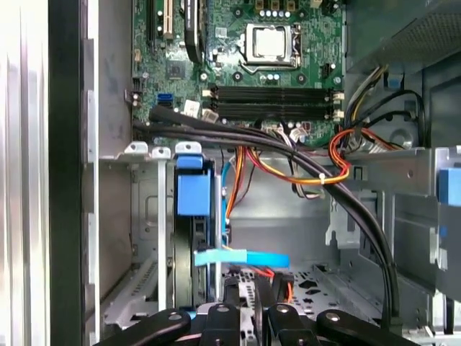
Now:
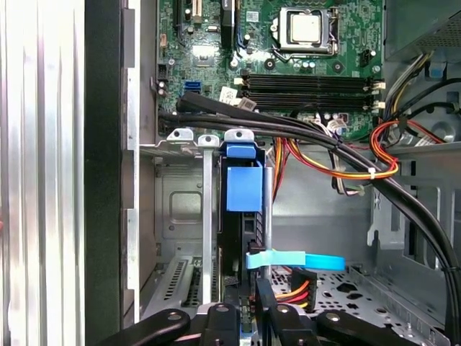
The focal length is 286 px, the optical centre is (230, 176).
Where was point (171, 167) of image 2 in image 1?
[147, 173]
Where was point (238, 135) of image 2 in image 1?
[188, 147]
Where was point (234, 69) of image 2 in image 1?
[204, 81]
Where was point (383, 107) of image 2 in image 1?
[342, 116]
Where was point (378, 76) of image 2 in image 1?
[339, 87]
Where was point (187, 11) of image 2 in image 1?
[159, 28]
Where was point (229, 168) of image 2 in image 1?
[179, 177]
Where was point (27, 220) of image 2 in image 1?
[11, 224]
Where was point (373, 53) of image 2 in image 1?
[333, 66]
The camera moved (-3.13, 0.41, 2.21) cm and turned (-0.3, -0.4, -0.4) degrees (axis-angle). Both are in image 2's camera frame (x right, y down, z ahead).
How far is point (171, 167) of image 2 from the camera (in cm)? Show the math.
In image 1: (147, 173)
Lens distortion: small
With the camera's turn undone = (147, 173) rotated by (0.3, 0.4, 0.4) degrees = (149, 171)
Parallax in x = 149 - 171 = -22 px
Pixels from centre = 149 - 230 = -81 px
Depth = (focal length * move right - pixels from centre * move ahead) / parallax = (286 * (-3.13) - (-81) * 2.21) / (-22) = (-895.18 - (-179.01)) / (-22) = -716.17 / (-22) = 32.6 cm
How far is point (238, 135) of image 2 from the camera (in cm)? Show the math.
In image 1: (188, 147)
Lens distortion: small
With the camera's turn undone = (188, 147) rotated by (0.3, 0.4, 0.4) degrees = (190, 145)
Parallax in x = 190 - 238 = -48 px
Pixels from centre = 190 - 230 = -40 px
Depth = (focal length * move right - pixels from centre * move ahead) / parallax = (286 * (-3.13) - (-40) * 2.21) / (-48) = (-895.18 - (-88.4)) / (-48) = -806.78 / (-48) = 16.8 cm
